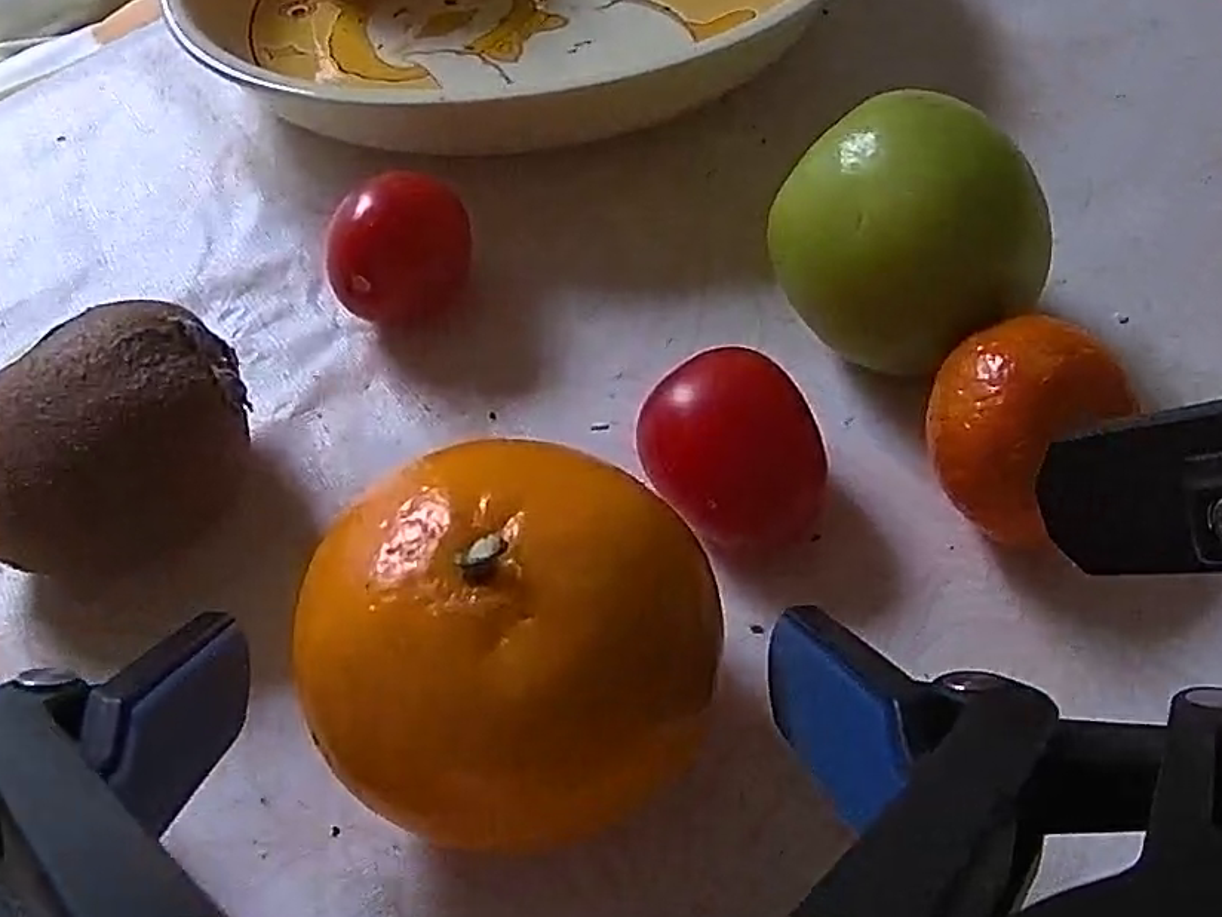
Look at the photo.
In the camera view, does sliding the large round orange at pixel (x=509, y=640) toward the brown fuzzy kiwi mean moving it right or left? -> left
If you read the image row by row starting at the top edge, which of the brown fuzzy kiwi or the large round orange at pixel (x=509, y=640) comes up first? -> the brown fuzzy kiwi
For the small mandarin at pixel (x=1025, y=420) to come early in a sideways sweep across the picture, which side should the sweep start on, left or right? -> right
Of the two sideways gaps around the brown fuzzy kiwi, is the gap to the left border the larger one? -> no
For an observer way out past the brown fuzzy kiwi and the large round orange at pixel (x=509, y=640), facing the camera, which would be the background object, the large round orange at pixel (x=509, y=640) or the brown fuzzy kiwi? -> the large round orange
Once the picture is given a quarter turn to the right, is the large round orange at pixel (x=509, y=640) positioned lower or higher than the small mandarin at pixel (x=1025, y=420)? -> higher
